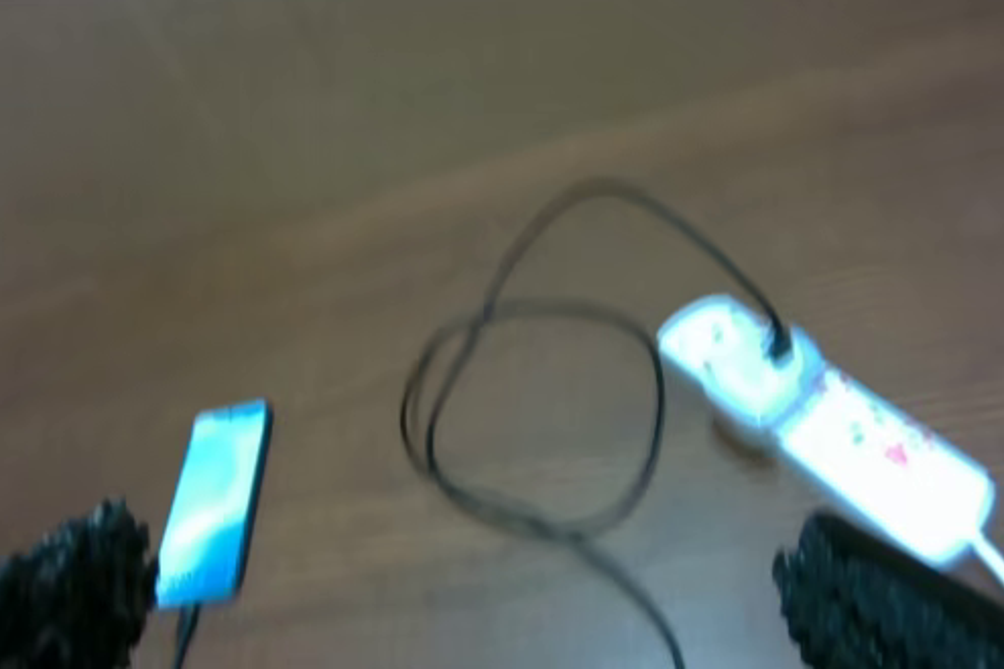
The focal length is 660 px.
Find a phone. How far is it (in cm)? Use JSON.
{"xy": [214, 503], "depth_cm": 51.4}
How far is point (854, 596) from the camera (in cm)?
8.0
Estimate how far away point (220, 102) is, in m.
0.668
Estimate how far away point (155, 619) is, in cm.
47.1
